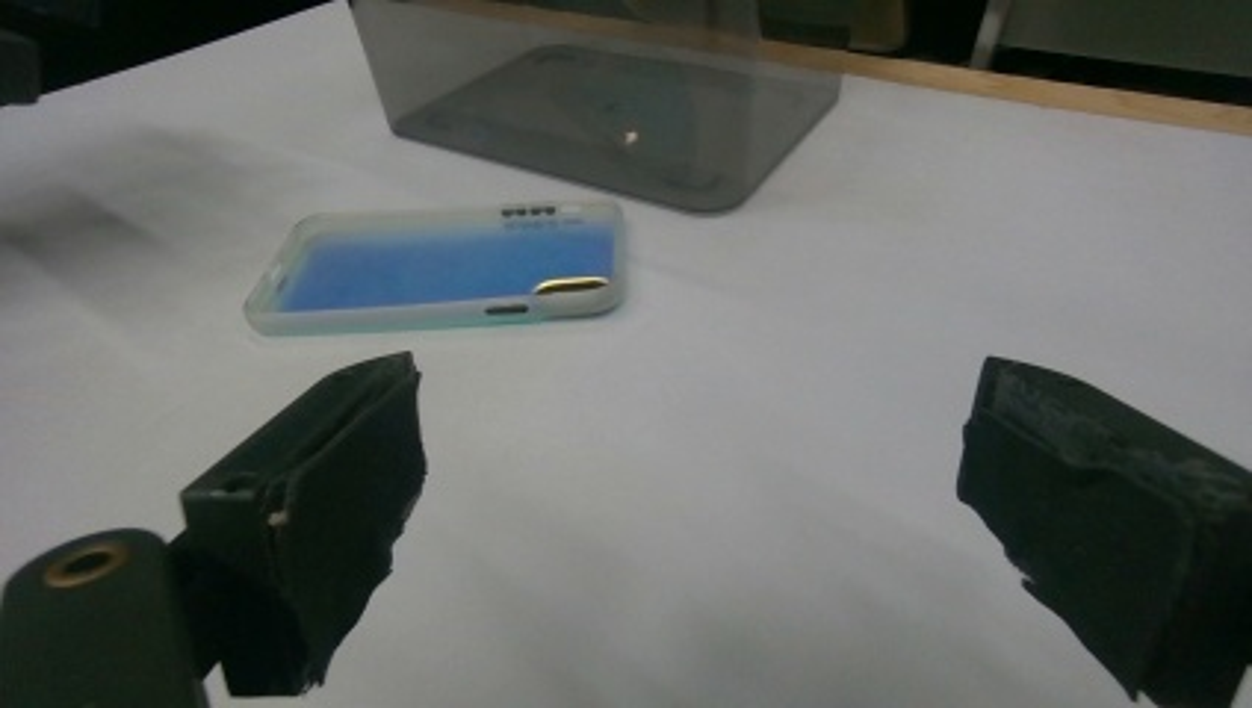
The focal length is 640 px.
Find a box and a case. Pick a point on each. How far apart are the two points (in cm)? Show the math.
Box: pixel (606, 95), depth ≈ 27.3 cm
Case: pixel (444, 269), depth ≈ 26.7 cm
Gap in the image plane ≈ 10.1 cm
Depth gap = 27.3 − 26.7 = 0.6 cm
Straight-line distance = √(gap in the image plane² + depth gap²) = √(10.1² + 0.6²) = 10.1 cm
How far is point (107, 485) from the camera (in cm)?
19.8
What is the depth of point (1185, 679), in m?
0.062
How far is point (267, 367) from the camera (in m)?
0.233
